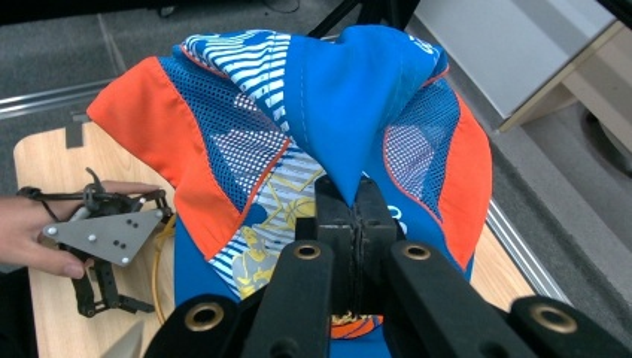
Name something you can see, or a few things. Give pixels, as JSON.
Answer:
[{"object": "cap", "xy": [351, 112]}]

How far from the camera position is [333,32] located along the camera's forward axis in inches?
64.36

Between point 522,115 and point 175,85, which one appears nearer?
point 175,85

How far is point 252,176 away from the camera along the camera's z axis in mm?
130

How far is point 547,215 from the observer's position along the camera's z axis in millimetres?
1318

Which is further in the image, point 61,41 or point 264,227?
point 61,41

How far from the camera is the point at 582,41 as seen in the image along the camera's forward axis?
3.576 feet

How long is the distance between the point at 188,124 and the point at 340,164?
0.238 feet

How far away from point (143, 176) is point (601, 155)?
6.347 ft

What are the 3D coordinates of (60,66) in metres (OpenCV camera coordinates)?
(-1.005, -0.448, 1.268)

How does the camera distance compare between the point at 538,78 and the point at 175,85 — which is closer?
the point at 175,85

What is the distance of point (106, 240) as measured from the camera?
28.4 centimetres

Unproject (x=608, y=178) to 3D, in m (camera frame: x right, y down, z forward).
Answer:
(1.344, -0.007, 1.466)

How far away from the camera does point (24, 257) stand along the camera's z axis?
29.7 cm

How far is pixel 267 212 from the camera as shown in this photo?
13.0cm

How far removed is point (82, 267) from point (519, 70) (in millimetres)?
1531

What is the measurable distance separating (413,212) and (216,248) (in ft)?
0.27

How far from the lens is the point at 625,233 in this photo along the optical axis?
52.53 inches
